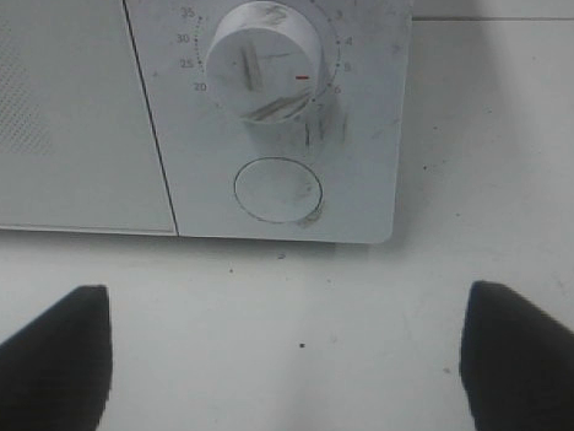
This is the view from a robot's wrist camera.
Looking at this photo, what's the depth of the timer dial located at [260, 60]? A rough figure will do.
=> ~19 cm.
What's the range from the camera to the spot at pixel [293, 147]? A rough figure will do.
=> ~23 cm.
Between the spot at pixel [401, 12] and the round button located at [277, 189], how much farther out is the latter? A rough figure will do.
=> ~6 cm.
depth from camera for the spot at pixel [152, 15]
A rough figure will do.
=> ~20 cm.
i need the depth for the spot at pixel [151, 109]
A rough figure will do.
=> ~23 cm.
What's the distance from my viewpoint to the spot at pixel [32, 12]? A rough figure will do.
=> ~21 cm.
